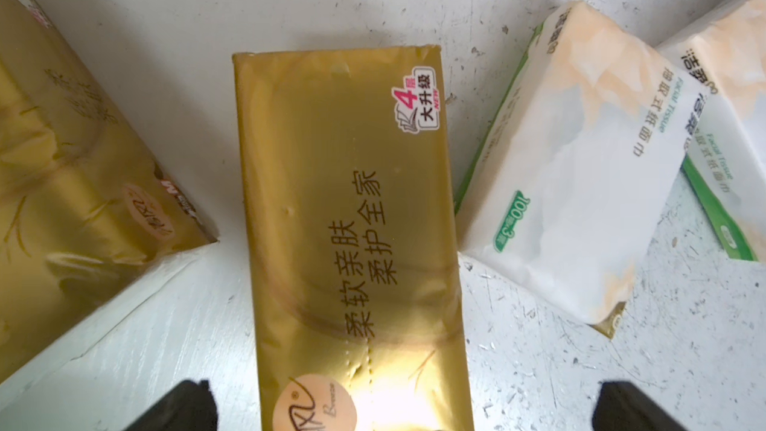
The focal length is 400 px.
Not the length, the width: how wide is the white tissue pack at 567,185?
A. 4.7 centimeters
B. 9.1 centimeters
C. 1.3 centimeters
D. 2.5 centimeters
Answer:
B. 9.1 centimeters
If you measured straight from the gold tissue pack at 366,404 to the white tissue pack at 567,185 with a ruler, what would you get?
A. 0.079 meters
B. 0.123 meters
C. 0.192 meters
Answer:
B. 0.123 meters
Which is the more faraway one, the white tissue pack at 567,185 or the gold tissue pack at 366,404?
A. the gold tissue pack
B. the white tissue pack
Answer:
B. the white tissue pack
